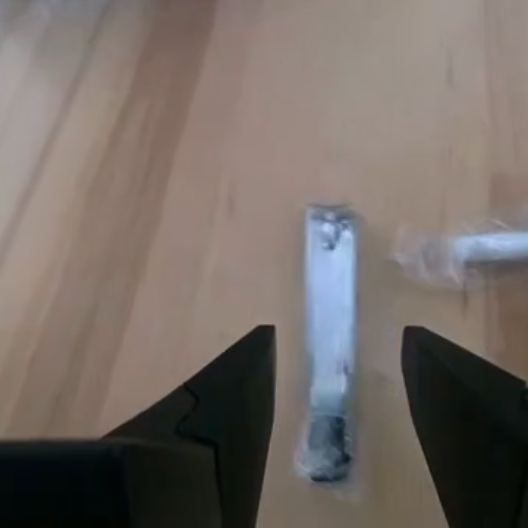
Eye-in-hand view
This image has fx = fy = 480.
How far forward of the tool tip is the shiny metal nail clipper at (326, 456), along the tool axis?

~0.2 inches

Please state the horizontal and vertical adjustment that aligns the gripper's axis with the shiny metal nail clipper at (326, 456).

0.1 inches to the left, 1.4 inches down

